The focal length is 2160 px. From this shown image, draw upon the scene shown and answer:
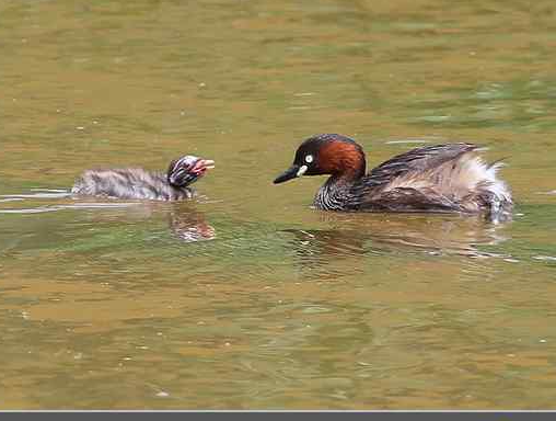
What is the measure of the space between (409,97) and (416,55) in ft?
5.17

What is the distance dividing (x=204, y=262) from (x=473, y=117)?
3.97 m

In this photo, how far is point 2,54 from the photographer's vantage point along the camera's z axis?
1597 centimetres

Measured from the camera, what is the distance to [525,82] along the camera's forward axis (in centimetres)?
1475

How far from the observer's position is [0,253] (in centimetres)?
1022

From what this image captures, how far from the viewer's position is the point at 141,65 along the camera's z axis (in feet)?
50.9

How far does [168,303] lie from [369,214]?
2456 mm

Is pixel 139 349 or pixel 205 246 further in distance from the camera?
pixel 205 246

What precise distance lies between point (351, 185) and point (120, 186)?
1247 mm

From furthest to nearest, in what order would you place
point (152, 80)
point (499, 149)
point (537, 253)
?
point (152, 80) > point (499, 149) > point (537, 253)

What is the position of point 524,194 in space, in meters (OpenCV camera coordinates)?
(1.31, -0.08, 11.54)

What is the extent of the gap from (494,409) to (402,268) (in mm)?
2253

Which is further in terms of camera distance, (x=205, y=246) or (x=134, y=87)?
(x=134, y=87)

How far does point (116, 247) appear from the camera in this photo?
34.3 ft

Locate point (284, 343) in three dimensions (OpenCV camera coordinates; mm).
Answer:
(24, 528, 8600)

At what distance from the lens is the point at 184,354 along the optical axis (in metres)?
8.44

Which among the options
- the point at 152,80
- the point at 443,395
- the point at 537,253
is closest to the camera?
the point at 443,395

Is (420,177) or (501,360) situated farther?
(420,177)

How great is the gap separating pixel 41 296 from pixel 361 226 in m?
2.31

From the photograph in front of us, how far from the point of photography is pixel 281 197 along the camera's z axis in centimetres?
1185

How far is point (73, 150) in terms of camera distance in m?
12.9

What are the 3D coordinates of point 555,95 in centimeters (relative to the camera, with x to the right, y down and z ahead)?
(182, -75, 1419)

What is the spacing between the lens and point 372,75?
15.0 m
